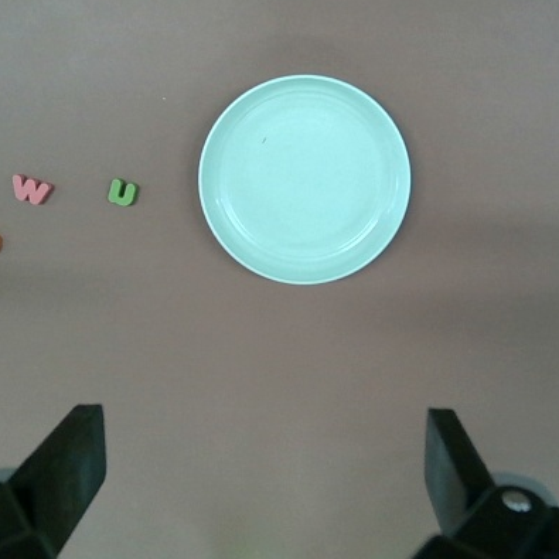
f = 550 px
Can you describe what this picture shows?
A pale green plate and some small colourful letters lie on a plain greyish-brown surface, with two dark gripper fingers at the bottom of the view.
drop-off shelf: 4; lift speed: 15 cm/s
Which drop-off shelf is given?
Shelf 4
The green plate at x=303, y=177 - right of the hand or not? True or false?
true
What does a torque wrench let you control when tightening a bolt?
It lets you control how much twisting force is applied to the bolt.
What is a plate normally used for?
A plate is normally used for holding or serving food.
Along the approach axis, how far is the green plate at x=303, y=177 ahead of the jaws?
approx. 38.0 cm
